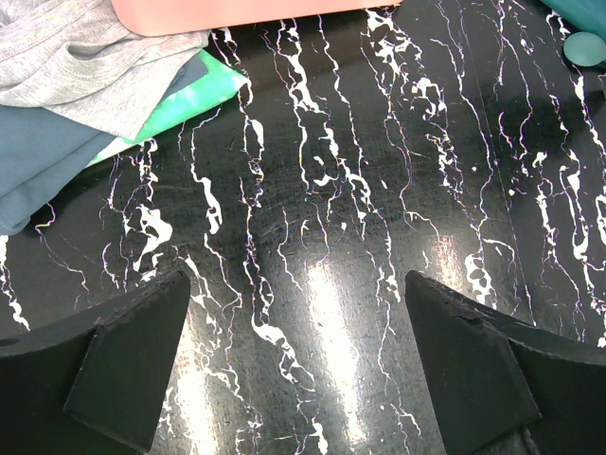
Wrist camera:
the spot at pixel column 8, row 303 z-depth (inches):
12.0
farther item, the spot at pixel column 50, row 396 vs the spot at pixel column 440, row 161:
spot at pixel column 440, row 161
the spot at pixel column 409, row 79 / the spot at pixel column 427, row 432 distance (inches):
13.9
distance camera to the spot at pixel column 185, row 248 (inches):
13.1
the spot at pixel column 427, row 432 distance to camera (inches):
13.9
the spot at pixel column 77, row 138 camera depth (inches):
11.4
true distance the spot at pixel column 50, row 396 to the spot at pixel column 8, row 303 (inches):
12.4
camera range to the spot at pixel column 409, row 79 (inches):
15.1
